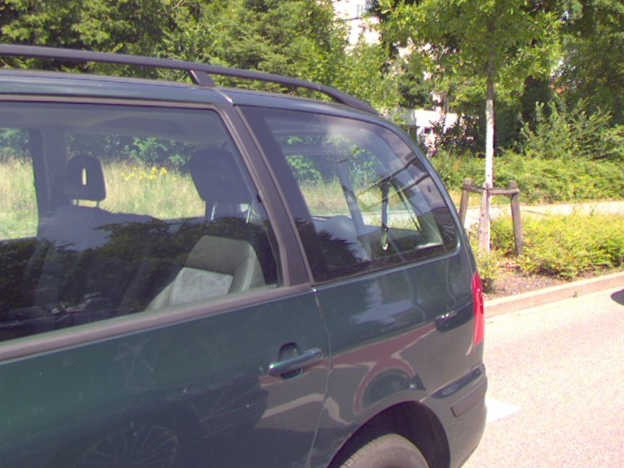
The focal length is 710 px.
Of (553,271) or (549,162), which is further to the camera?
(549,162)

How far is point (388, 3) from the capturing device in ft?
28.0

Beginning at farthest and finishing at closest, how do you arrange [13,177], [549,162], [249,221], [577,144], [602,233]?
[577,144], [549,162], [602,233], [249,221], [13,177]

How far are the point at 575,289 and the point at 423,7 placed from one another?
3.61 meters

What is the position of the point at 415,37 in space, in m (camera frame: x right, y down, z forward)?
(1.30, -2.40, 8.99)

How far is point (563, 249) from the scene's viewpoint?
907cm

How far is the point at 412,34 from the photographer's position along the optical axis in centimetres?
887

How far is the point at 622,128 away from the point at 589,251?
56.8 feet

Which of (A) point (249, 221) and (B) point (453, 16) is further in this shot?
(B) point (453, 16)

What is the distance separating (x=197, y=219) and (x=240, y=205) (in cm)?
25

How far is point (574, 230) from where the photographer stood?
963 cm

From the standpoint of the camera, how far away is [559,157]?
72.9 ft

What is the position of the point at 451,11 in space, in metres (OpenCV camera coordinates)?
(1.70, -2.62, 8.71)

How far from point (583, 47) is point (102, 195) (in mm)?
44598

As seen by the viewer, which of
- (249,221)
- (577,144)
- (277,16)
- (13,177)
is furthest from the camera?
(577,144)

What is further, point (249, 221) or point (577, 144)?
point (577, 144)

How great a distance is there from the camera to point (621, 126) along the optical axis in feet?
82.1

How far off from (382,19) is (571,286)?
3.77 metres

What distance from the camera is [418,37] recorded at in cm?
918

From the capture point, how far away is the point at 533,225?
1024 centimetres

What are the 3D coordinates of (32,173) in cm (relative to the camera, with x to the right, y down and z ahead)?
(-63, -13, 156)

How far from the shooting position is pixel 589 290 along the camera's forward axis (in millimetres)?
8820

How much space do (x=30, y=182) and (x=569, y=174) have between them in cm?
2209
